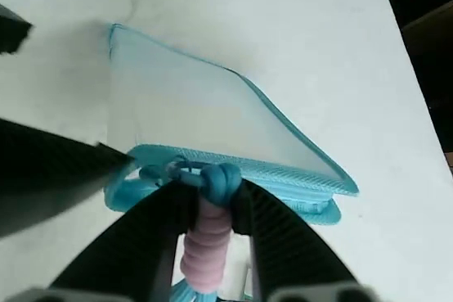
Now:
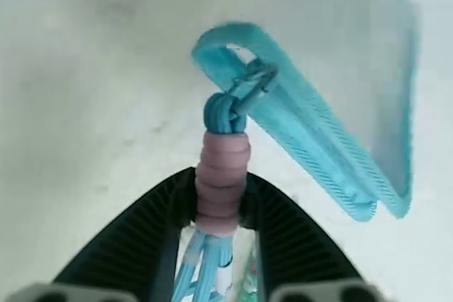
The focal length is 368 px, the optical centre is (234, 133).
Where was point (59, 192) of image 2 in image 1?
[74, 244]
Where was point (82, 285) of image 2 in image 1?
on the gripper
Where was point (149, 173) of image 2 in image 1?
hidden
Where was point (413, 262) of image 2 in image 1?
[388, 282]
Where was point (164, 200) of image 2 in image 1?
on the gripper
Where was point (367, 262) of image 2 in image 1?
hidden
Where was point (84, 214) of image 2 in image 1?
hidden
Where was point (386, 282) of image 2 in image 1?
out of view
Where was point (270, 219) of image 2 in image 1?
on the gripper
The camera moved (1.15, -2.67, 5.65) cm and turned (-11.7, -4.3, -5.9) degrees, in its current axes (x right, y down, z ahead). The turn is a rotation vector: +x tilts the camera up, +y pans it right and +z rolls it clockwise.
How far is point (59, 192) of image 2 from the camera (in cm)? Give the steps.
In image 1: (74, 244)
Lens distortion: small
Corrected for the turn = (74, 244) rotated by (11.7, 4.3, 5.9) degrees = (105, 149)
Disparity in x = 105 - 59 = 46 px
Pixels from centre = 105 - 234 = -129 px
Depth = (focal length * move right - pixels from centre * move ahead) / disparity = (368 * 1.15 - (-129) * 5.65) / 46 = (423.2 - (-728.85)) / 46 = 1152.05 / 46 = 25.0 cm
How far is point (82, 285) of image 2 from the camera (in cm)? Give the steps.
In image 1: it moves with the camera, so can't triangulate
Estimated depth: about 8.3 cm
